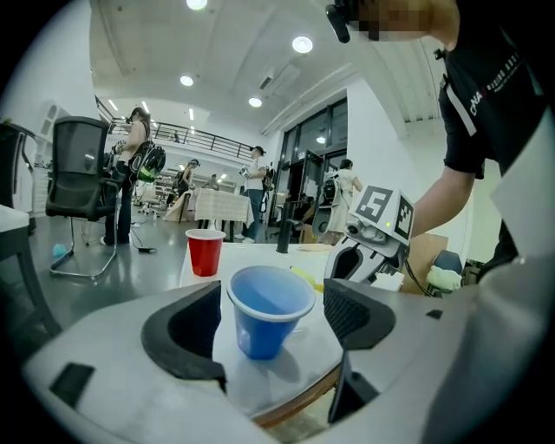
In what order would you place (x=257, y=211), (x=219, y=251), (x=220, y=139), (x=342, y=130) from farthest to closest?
1. (x=220, y=139)
2. (x=342, y=130)
3. (x=257, y=211)
4. (x=219, y=251)

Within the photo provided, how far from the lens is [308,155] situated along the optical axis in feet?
11.129

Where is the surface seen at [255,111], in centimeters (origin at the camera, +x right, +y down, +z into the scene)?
(-92.0, -483.8, 484.1)

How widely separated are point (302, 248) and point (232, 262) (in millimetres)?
310

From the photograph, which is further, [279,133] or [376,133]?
[279,133]

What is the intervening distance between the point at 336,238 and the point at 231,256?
190.4 centimetres

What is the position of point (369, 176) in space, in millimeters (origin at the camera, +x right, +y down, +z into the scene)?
(1910, -878, 2266)

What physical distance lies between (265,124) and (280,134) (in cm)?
113.3

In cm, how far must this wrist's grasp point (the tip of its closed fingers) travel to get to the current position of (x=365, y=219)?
15.1

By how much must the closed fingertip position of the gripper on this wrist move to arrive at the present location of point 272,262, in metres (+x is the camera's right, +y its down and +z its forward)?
(-0.018, 0.075, 0.270)

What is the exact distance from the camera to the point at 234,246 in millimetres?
412

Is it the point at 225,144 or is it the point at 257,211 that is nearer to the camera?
the point at 257,211

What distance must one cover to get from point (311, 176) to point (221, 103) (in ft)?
16.244

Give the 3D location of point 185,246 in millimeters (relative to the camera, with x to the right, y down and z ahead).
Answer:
(-1174, 353, 1480)

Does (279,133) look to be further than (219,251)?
Yes

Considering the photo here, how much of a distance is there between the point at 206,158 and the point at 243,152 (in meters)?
1.701

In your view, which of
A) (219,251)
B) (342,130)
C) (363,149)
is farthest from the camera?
(342,130)

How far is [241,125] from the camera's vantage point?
5.377 meters

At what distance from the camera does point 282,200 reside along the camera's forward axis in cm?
470.5

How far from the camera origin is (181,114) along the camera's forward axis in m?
3.819

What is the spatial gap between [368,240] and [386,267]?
0.049 meters

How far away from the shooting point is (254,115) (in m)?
5.129

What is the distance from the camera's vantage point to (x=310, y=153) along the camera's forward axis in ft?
11.201

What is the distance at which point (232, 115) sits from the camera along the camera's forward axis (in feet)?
16.566

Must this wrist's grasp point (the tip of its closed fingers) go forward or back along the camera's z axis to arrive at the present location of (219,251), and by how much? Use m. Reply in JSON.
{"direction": "forward", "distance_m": 0.123}

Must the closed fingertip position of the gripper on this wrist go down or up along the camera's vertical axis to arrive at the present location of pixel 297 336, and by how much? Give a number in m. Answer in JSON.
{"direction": "down", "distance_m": 0.096}

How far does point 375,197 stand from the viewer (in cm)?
16.7
